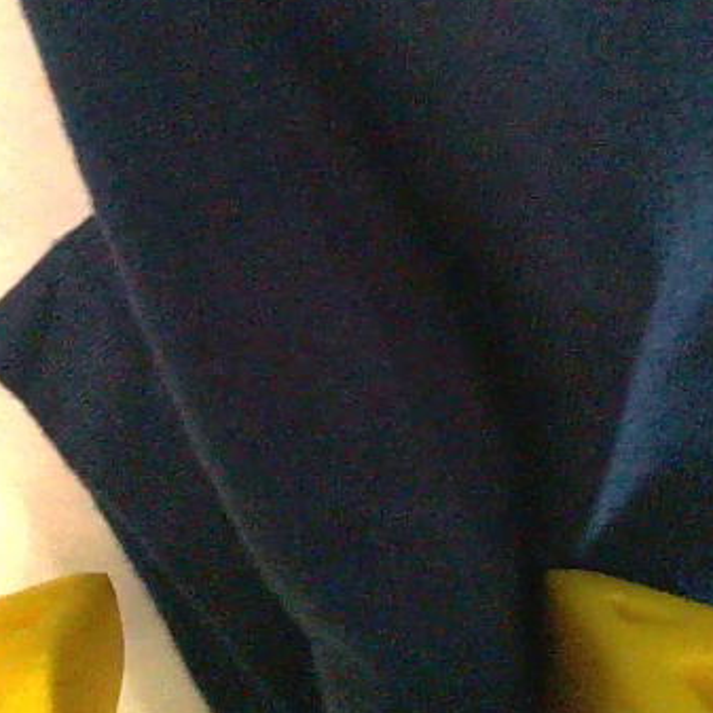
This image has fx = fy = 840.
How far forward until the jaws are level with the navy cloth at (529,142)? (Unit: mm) 12 millimeters ahead.
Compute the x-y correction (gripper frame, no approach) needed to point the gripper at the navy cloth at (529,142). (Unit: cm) It's 2.0 centimeters right and 5.1 centimeters up.
